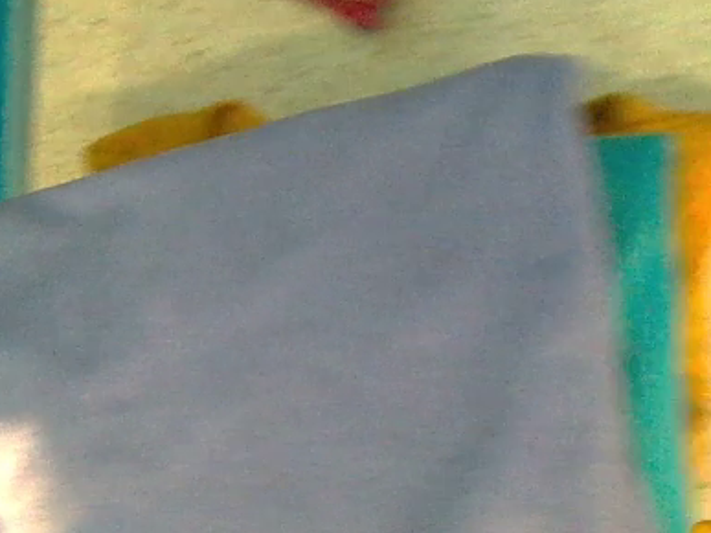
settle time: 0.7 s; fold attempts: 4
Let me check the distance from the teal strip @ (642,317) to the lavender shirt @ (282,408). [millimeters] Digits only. 95
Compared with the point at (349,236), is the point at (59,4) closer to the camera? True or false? False.
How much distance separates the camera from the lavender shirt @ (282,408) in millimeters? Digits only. 189
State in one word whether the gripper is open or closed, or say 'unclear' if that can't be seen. Unclear
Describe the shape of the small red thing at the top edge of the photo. The visible part is a blurry, pointed corner.
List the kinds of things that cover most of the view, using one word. Fabric
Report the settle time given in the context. 0.7 s
